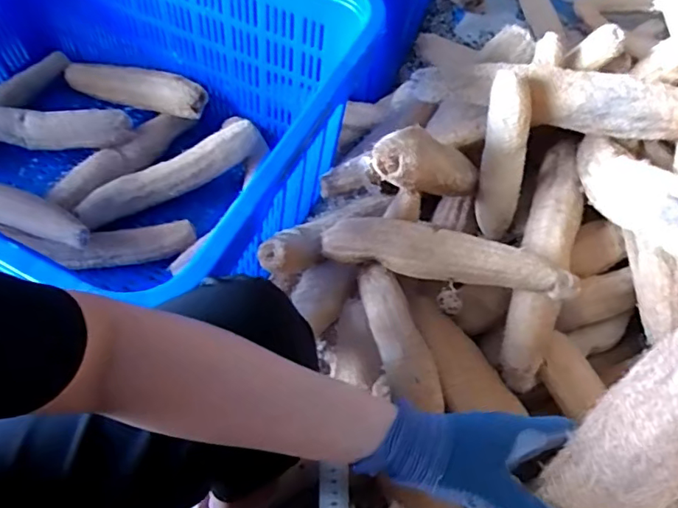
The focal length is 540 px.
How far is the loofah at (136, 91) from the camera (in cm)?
105.4
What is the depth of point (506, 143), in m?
0.809
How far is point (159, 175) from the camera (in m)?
0.924
